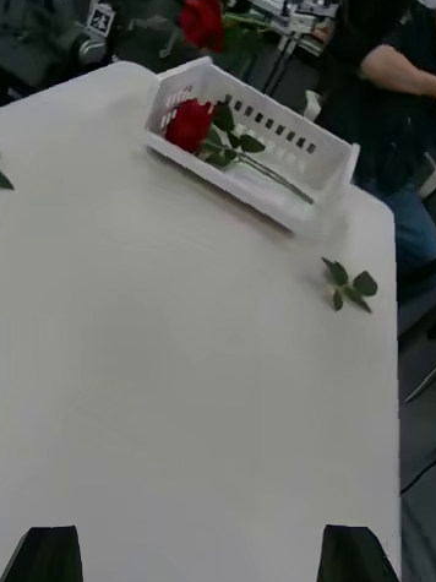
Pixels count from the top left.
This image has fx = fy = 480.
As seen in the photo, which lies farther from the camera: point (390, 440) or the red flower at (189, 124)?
The red flower at (189, 124) is the more distant one.
